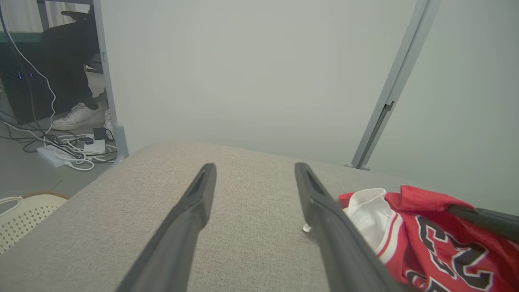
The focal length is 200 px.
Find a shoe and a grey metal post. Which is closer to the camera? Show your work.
Shoe: pixel (83, 116), depth ~ 126.7 cm
Grey metal post: pixel (381, 120), depth ~ 71.8 cm
Compare the depths: 71.8 < 126.7
Closer: grey metal post
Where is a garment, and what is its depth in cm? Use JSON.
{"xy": [442, 254], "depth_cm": 21.7}
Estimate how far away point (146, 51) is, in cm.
67.2
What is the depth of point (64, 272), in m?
0.198
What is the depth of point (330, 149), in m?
0.779
